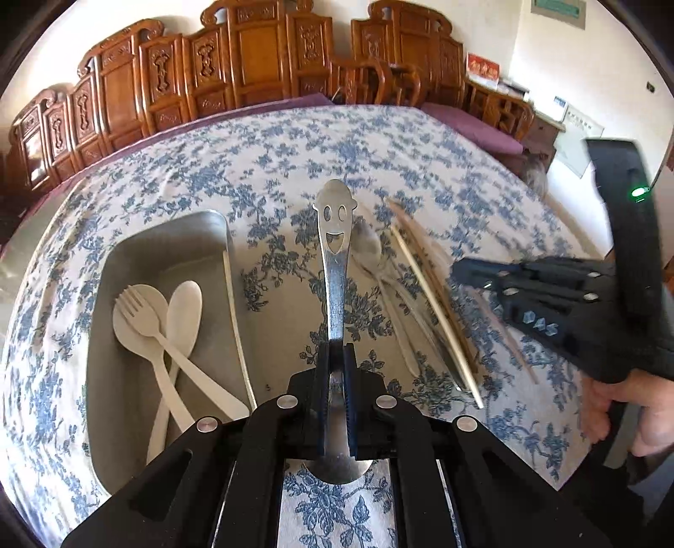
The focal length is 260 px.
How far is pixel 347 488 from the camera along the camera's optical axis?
12.7 centimetres

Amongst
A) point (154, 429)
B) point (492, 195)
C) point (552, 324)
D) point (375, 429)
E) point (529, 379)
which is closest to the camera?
point (375, 429)

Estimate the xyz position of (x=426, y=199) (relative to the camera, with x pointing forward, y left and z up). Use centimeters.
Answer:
(30.5, -11.6, 11.3)

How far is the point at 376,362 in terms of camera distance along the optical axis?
180 millimetres

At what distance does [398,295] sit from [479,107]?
149.3 centimetres

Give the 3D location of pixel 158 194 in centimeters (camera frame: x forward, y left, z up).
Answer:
(30.4, 26.8, 13.9)

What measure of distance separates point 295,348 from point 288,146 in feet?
1.13

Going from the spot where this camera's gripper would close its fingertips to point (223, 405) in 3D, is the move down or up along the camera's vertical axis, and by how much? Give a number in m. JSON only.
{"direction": "down", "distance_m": 0.042}

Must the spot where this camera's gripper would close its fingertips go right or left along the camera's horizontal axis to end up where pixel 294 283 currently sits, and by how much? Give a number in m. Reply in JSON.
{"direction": "left", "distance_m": 0.036}

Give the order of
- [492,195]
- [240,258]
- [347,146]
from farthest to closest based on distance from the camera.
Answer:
1. [347,146]
2. [492,195]
3. [240,258]

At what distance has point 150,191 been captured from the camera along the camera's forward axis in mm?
310

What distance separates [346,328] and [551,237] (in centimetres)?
34.9

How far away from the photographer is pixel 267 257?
234 mm

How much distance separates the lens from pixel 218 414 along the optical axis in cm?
15.0

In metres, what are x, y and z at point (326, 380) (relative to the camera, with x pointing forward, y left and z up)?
(0.092, 0.004, -0.034)

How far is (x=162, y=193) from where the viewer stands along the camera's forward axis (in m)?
0.30

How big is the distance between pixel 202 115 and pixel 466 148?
44.10 inches

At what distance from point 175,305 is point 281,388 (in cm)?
10.5

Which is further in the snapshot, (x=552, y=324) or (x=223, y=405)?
(x=223, y=405)

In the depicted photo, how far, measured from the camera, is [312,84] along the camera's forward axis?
37.36 inches

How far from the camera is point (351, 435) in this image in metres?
0.07

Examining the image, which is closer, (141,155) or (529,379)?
(529,379)

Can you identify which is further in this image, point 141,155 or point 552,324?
point 141,155

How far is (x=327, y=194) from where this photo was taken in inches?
3.98

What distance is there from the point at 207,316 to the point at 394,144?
0.41 meters

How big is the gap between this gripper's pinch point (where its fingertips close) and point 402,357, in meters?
0.07

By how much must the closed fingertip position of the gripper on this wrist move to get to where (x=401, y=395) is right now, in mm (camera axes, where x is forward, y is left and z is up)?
(35, -46, -41)
